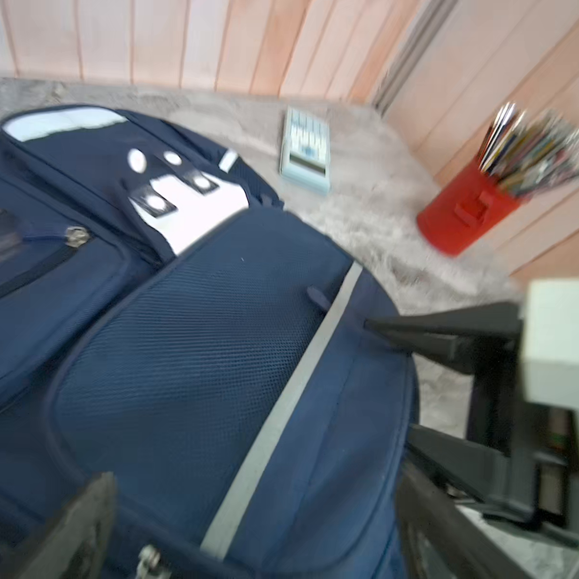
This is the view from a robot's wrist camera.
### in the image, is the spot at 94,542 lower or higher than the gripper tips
Lower.

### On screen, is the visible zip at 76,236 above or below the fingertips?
Above.

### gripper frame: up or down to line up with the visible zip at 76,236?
up

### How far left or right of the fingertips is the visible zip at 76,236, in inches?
left: 4.3

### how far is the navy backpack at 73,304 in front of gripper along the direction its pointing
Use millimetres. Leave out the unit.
97

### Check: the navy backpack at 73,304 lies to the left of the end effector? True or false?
True.

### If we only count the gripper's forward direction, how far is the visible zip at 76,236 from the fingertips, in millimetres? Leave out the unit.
140

